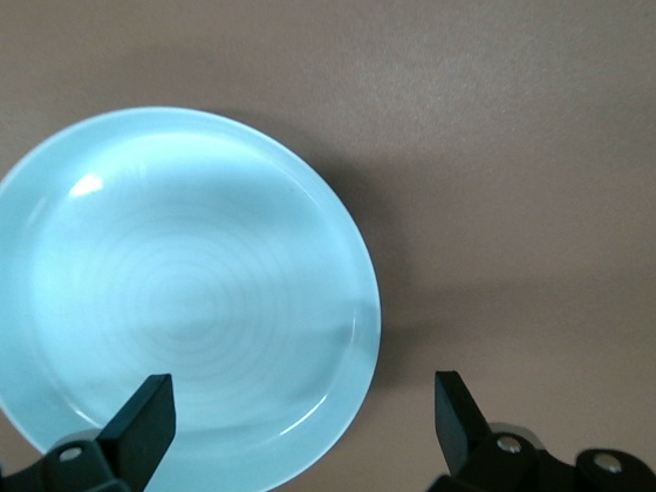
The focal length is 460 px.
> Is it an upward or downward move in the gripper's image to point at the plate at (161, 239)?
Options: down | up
up
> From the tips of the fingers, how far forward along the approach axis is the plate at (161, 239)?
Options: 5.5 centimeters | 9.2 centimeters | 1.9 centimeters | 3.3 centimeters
5.5 centimeters
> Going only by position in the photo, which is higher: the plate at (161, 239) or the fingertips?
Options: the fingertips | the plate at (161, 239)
the plate at (161, 239)
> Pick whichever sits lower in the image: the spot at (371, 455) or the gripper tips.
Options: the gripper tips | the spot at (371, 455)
the spot at (371, 455)
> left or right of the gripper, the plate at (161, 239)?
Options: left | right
left
